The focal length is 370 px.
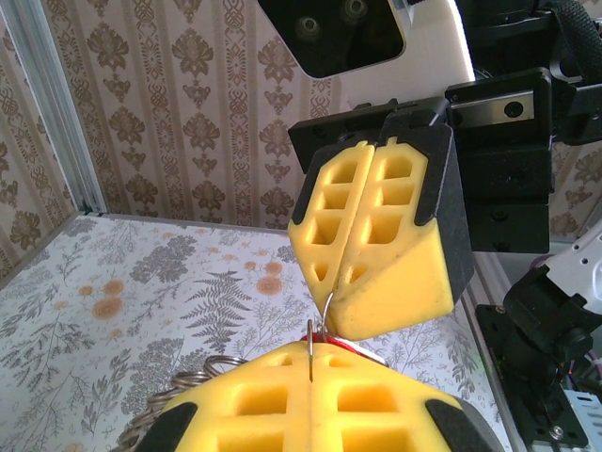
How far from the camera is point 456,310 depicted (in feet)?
1.85

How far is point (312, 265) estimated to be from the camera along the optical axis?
112 millimetres

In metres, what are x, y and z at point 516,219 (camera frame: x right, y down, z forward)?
(0.083, -0.003, 0.142)

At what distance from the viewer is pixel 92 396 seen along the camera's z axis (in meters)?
0.42

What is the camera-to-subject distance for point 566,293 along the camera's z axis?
385 millimetres

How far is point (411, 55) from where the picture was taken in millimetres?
137

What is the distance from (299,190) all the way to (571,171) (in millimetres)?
495

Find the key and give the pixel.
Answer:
(373, 357)

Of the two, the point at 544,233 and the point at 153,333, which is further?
the point at 153,333

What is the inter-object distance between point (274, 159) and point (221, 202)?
0.15 meters

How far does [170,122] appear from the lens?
662 mm

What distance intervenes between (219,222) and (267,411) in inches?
28.95

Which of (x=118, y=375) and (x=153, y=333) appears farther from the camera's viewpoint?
(x=153, y=333)

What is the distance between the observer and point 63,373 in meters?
0.44

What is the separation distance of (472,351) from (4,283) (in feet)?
2.32

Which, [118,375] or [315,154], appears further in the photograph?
[118,375]

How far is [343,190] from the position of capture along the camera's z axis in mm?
122

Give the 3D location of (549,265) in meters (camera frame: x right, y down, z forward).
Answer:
(0.272, 0.042, 0.401)
